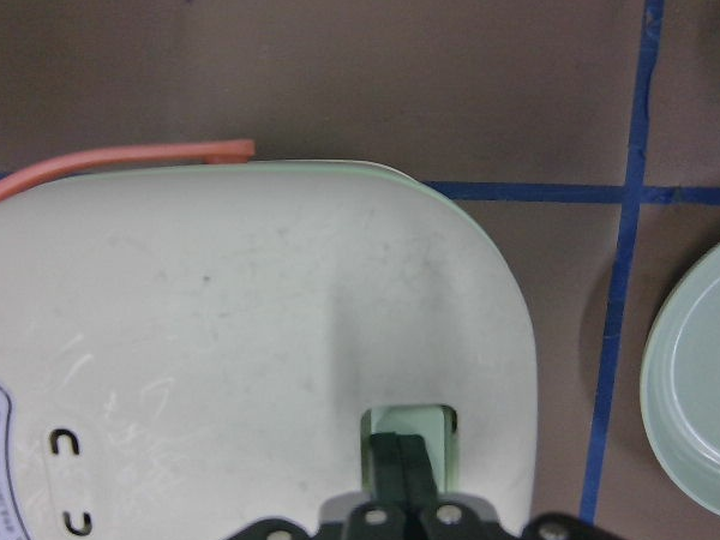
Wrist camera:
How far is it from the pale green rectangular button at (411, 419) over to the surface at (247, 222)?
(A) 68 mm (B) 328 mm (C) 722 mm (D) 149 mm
A
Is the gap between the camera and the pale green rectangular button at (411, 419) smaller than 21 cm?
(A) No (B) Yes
B
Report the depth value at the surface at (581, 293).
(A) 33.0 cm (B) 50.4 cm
A
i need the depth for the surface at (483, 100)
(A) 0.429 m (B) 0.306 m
B
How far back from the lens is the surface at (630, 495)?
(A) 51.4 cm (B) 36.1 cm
B
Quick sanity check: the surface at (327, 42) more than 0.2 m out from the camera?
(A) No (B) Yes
B
